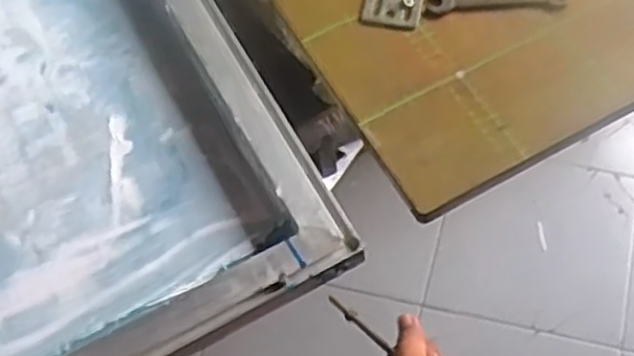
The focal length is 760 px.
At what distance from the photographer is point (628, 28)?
25.37 inches

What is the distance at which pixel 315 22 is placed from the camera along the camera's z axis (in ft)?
2.205

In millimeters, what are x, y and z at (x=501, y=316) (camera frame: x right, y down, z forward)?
(370, 279, 1484)

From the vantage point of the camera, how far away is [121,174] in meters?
0.608

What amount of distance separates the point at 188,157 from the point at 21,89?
155 millimetres

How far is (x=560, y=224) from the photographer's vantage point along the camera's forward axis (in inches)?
60.22

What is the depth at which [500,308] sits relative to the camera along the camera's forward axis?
1.489m

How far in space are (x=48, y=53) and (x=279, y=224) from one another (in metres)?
0.250

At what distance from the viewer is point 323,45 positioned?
0.655 metres

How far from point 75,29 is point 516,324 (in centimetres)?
108.5

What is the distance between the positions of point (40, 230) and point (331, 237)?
22.1cm

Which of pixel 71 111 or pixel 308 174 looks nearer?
pixel 308 174

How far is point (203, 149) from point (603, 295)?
3.678 ft

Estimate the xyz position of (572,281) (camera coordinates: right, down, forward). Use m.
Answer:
(0.519, 0.209, 1.488)

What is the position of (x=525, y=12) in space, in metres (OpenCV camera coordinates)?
(0.184, -0.147, 0.662)

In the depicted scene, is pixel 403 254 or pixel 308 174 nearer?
pixel 308 174

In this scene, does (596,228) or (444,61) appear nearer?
(444,61)

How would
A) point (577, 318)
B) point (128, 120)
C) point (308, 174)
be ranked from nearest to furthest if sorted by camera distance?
1. point (308, 174)
2. point (128, 120)
3. point (577, 318)

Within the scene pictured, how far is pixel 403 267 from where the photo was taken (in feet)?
5.097

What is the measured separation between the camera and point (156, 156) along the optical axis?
609mm

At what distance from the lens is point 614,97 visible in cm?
61.4

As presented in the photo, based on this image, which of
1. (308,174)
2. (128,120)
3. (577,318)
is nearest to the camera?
(308,174)

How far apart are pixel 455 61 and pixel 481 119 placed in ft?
0.209
